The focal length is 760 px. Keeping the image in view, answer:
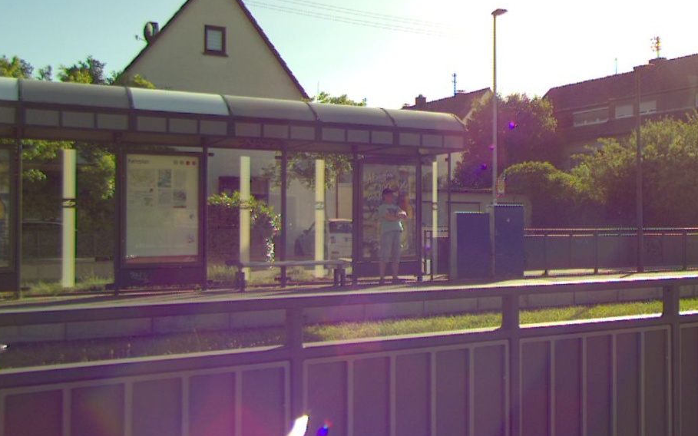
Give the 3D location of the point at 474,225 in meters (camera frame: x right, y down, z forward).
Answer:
(2.55, 0.15, 15.04)

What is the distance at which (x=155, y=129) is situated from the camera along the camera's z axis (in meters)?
13.1

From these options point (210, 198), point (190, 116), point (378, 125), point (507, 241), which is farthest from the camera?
point (210, 198)

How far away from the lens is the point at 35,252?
21.3 meters

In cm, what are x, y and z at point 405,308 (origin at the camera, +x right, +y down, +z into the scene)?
(83, 124, 1076)

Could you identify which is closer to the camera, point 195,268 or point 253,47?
point 195,268

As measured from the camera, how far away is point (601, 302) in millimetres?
11249

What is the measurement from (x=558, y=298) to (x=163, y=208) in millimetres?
6806

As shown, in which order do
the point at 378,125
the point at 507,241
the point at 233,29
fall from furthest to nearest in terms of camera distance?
the point at 233,29
the point at 507,241
the point at 378,125

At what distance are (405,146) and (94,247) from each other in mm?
10673

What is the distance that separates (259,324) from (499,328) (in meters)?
2.95

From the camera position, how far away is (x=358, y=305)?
450 inches

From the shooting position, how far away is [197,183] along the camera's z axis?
13.2 m

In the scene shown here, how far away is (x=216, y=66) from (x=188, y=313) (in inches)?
742

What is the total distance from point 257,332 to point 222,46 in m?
20.7

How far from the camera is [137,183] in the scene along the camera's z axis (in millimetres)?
12868

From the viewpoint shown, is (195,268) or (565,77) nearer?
(195,268)

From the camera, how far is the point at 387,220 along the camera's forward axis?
13792 millimetres

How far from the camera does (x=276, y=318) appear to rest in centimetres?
1080

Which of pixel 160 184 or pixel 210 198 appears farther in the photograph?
pixel 210 198

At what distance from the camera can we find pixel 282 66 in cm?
2894

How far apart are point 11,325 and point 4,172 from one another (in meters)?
3.31

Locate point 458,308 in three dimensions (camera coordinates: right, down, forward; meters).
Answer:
(1.57, 1.23, 10.60)
